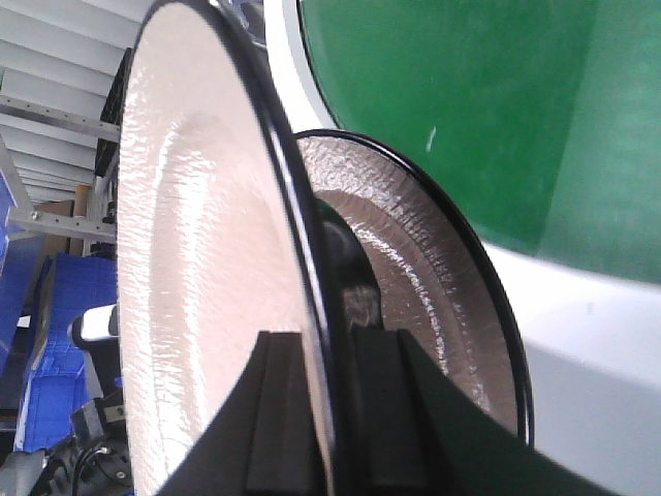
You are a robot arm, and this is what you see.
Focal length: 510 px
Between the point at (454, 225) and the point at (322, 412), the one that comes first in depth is the point at (322, 412).
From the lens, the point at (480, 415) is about seventy-nine millimetres away.
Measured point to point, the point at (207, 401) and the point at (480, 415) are one hundred sixty-four millimetres apart.
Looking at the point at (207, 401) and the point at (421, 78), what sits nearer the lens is the point at (207, 401).
